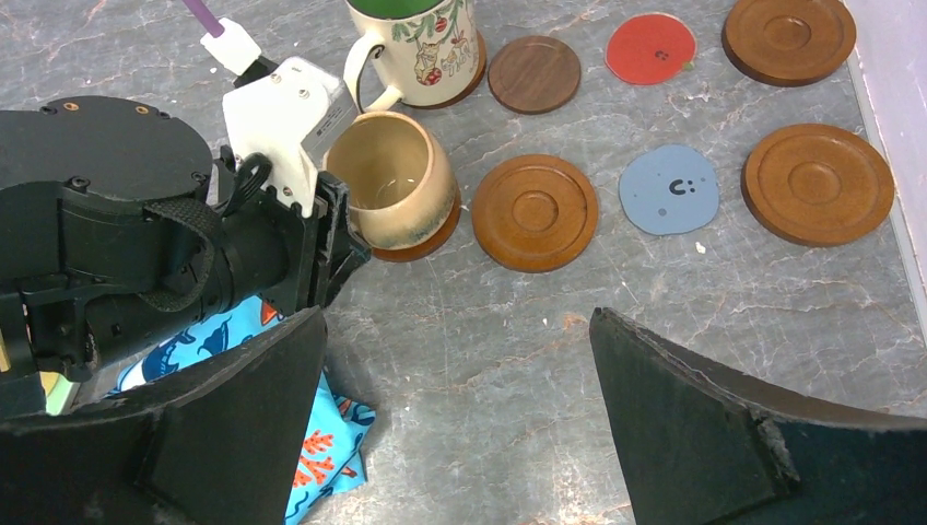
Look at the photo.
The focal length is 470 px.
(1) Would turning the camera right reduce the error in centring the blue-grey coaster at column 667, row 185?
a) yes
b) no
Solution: a
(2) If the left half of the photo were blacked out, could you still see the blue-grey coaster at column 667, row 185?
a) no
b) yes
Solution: b
